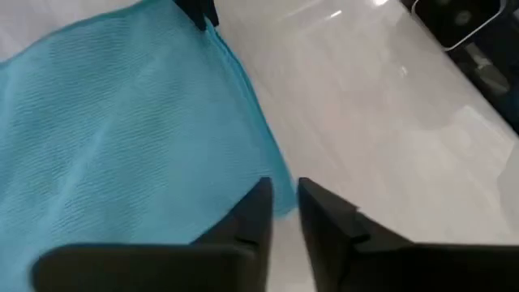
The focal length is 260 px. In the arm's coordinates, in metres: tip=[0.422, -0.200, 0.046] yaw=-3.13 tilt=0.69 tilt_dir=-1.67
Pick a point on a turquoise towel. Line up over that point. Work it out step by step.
Turquoise towel: pixel (138, 144)
Going straight down, the gripper lands at: (273, 206)
Offset right in the picture: about -0.078 m
Offset up in the picture: about 0.033 m
Picture right, in the arm's axes = (cos(yaw), sin(yaw)) = (cos(-3.13), sin(-3.13)) = (-1.000, -0.012)
Picture up, in the arm's axes = (-sin(yaw), cos(yaw)) = (0.012, -1.000)
Move = offset right * picture right + offset up * picture up = -0.078 * (-1.000, -0.012) + 0.033 * (0.012, -1.000) = (0.078, -0.032) m
New position = tip + move = (0.422, -0.200) + (0.078, -0.032) = (0.500, -0.232) m
Distance to move = sqrt(0.078^2 + (-0.032)^2) = 0.084 m
Already lined up (within 0.02 m)? 0.084 >= 0.02, so no
